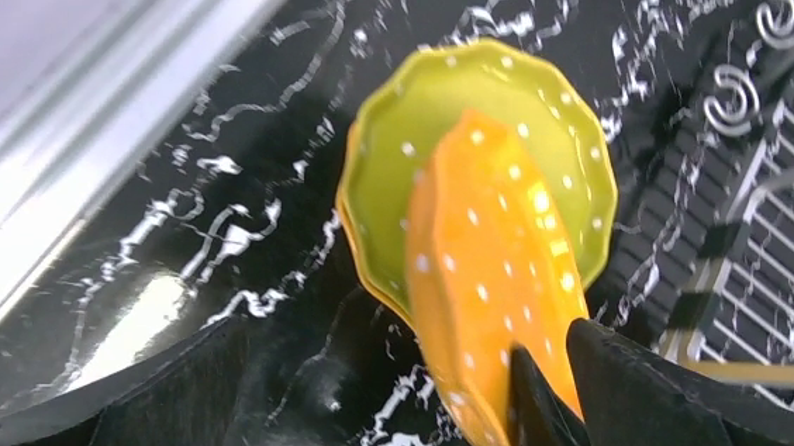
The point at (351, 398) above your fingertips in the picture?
No
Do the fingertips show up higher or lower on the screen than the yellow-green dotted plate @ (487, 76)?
Lower
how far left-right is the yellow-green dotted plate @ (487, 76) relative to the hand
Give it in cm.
Right by 4.6 cm
